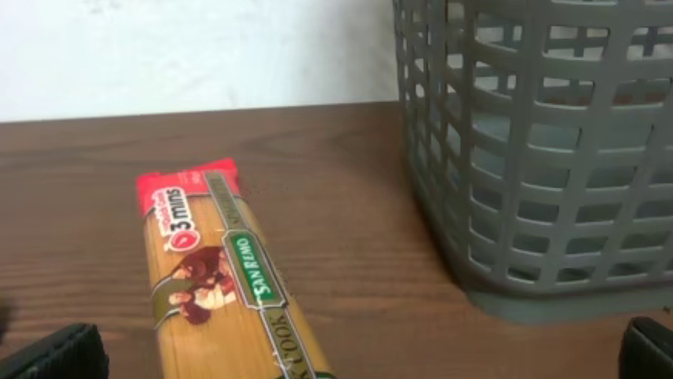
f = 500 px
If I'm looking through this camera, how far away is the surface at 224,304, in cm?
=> Approx. 29.6 cm.
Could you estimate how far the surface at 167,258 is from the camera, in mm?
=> Approx. 331 mm.
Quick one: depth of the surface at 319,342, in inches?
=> Approx. 12.3 in.
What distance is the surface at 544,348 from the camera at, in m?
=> Approx. 0.304 m.
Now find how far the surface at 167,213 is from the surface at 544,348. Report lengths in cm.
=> Approx. 26.8 cm.
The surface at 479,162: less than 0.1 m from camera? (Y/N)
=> N.
